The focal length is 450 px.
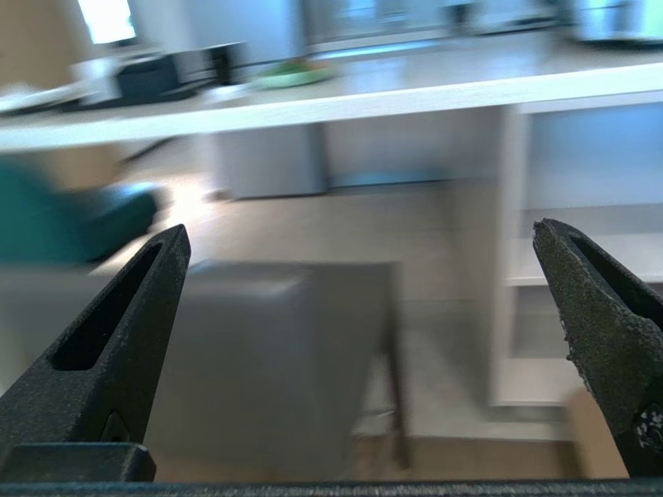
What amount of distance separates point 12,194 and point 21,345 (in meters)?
0.543

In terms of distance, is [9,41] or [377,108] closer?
[377,108]

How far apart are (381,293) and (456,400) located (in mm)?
650

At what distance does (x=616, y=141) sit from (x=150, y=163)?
12.367ft

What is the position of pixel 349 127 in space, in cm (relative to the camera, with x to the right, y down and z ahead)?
(10.4, -69.3, 255.7)

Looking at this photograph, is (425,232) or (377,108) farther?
(425,232)

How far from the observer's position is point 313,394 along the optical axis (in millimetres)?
407

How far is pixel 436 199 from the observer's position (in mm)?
2388

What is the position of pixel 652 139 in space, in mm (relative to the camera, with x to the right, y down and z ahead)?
(735, -251, 1014)

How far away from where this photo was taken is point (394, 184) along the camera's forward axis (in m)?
2.650

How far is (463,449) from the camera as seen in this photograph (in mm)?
1073

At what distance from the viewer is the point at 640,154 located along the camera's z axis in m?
1.037

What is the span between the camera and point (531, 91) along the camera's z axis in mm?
703

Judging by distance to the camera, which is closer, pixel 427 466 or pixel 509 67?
pixel 509 67

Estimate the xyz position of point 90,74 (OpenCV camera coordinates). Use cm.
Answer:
(-58.0, -42.1, 106.9)

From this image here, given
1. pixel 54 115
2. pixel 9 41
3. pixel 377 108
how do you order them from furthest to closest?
pixel 9 41, pixel 54 115, pixel 377 108

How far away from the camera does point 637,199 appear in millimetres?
1092

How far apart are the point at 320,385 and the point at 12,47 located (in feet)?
10.700

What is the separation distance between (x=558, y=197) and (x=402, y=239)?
990mm

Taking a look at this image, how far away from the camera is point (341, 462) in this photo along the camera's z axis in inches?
17.97

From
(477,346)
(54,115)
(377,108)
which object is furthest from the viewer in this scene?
(477,346)

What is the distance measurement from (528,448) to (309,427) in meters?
0.850

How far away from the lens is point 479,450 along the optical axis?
1.067 metres
